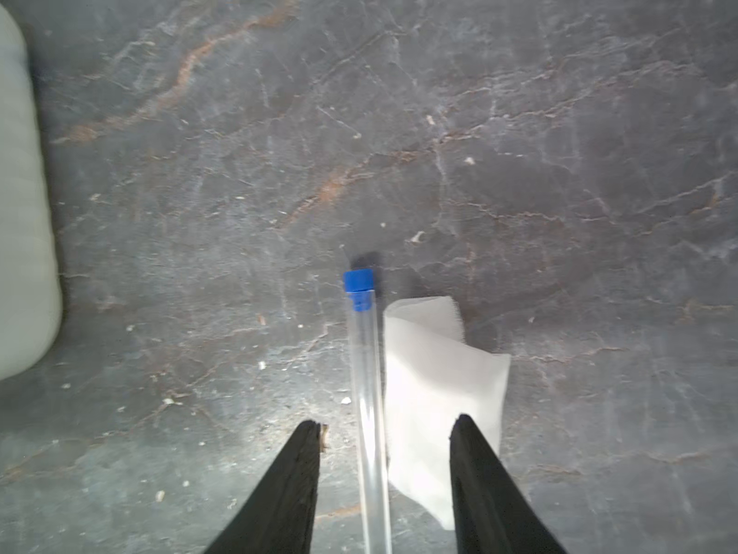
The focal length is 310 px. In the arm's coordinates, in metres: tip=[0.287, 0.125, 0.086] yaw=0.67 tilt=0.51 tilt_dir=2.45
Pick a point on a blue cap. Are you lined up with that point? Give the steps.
Blue cap: at (358, 278)
Where the gripper would land: (398, 372)
Error right in the picture ≈ -0.021 m
Error up in the picture ≈ 0.049 m
Picture right, in the arm's axes = (cos(yaw), sin(yaw)) = (cos(0.67), sin(0.67)) = (0.784, 0.621)
Picture up, in the arm's axes = (-sin(yaw), cos(yaw)) = (-0.621, 0.784)
Move = error right · picture right + error up · picture up = -0.021 · (0.784, 0.621) + 0.049 · (-0.621, 0.784) = (-0.047, 0.025) m
Target = tip + move = (0.287, 0.125) + (-0.047, 0.025) = (0.240, 0.150) m
Distance to move = √((-0.047)² + 0.025²) = 0.053 m
Lined up (within 0.02 m)? 0.053 ≥ 0.02, so no
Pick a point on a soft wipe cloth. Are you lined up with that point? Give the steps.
Soft wipe cloth: at (444, 379)
Where the gripper would land: (398, 372)
Error right in the picture ≈ 0.025 m
Error up in the picture ≈ -0.002 m
Picture right, in the arm's axes = (cos(yaw), sin(yaw)) = (cos(0.67), sin(0.67)) = (0.784, 0.621)
Picture up, in the arm's axes = (-sin(yaw), cos(yaw)) = (-0.621, 0.784)
Move = error right · picture right + error up · picture up = 0.025 · (0.784, 0.621) + (-0.002) · (-0.621, 0.784) = (0.021, 0.014) m
Target = tip + move = (0.287, 0.125) + (0.021, 0.014) = (0.308, 0.139) m
Distance to move = √(0.021² + 0.014²) = 0.025 m
Lined up (within 0.02 m)? 0.025 ≥ 0.02, so no
